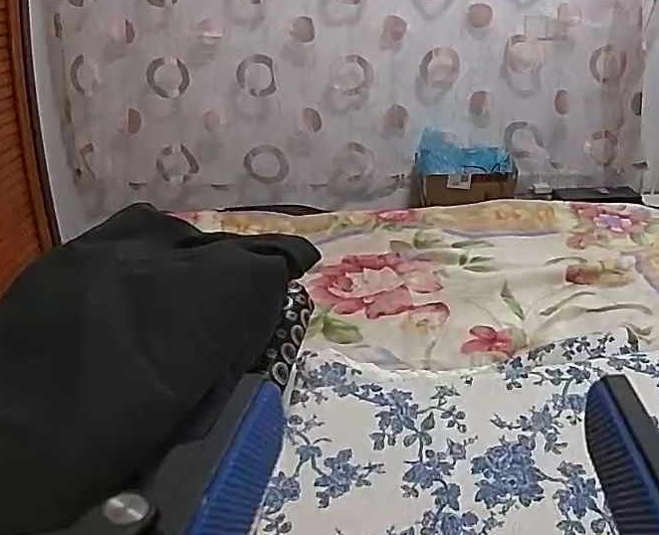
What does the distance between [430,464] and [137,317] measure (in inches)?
8.52

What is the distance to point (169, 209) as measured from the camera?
2246 mm

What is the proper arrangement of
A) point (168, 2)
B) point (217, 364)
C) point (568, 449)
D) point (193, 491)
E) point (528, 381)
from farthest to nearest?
point (168, 2) → point (528, 381) → point (568, 449) → point (217, 364) → point (193, 491)

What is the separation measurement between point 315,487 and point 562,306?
825 millimetres

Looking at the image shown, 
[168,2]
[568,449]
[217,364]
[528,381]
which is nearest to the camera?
[217,364]

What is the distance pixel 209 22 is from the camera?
1.96m

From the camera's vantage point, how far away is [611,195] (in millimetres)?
2058

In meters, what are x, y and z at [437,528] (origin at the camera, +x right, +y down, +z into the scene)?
(0.062, 0.163, 0.350)

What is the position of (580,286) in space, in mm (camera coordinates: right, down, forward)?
(499, 43, 1146)

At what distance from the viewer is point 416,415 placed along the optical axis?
17.74 inches

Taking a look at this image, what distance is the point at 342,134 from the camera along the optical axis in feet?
7.00

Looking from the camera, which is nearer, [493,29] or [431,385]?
[431,385]

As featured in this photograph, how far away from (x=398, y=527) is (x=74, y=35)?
2.12 metres

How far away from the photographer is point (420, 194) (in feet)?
6.83

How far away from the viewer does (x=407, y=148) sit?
215.4 centimetres

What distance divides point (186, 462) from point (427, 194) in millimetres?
1974

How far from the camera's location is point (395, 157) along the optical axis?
2.17 m

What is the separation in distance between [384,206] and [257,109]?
1.925 feet

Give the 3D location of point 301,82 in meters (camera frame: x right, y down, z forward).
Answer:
(-0.110, -0.639, 2.051)

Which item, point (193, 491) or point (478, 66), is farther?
point (478, 66)

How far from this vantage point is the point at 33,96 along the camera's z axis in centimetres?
117.7

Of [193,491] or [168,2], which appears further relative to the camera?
[168,2]

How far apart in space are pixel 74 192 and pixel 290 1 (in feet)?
3.57
